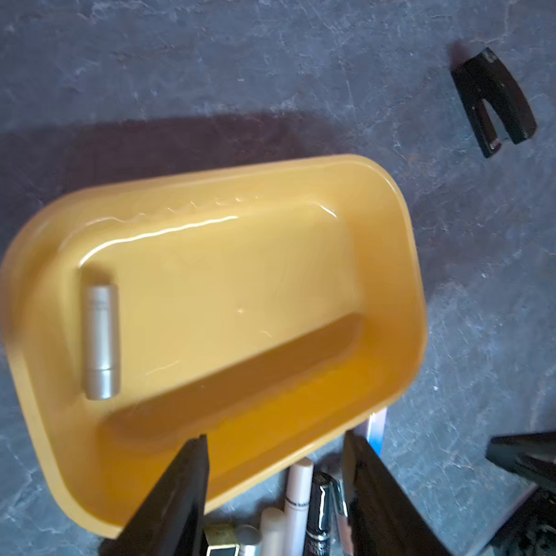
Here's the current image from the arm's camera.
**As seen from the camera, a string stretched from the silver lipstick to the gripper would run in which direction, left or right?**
right

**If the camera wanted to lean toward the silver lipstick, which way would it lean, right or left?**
left

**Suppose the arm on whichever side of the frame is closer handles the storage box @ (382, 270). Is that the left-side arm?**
no

